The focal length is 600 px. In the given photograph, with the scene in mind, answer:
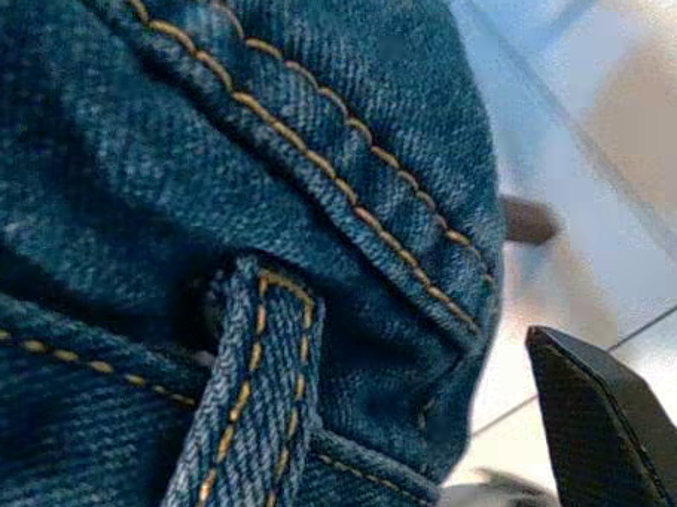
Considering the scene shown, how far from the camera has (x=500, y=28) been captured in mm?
882

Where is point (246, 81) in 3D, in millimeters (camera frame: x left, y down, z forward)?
(11, -21, 74)

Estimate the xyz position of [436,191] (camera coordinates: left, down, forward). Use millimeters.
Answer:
(-15, -9, 91)

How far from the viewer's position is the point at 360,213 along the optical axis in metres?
0.082

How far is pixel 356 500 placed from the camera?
9.0 centimetres

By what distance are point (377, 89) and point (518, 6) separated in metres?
0.891

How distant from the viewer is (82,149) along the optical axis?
0.065 m

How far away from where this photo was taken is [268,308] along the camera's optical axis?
3.00 inches

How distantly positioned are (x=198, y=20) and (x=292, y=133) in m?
0.017

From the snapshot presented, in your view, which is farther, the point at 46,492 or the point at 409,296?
the point at 409,296

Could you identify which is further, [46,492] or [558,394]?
[558,394]

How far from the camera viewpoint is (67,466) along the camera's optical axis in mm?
67

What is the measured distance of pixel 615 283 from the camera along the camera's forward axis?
2.543ft

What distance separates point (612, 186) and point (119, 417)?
0.822m

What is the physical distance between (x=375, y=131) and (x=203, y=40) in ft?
0.085

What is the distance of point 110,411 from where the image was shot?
6.9 cm

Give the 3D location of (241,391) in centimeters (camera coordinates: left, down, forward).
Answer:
(1.2, 1.7, 7.3)

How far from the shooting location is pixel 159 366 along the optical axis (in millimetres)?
71

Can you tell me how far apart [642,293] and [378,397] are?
757 millimetres

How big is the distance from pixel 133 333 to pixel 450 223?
0.162ft

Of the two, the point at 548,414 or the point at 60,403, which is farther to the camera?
the point at 548,414
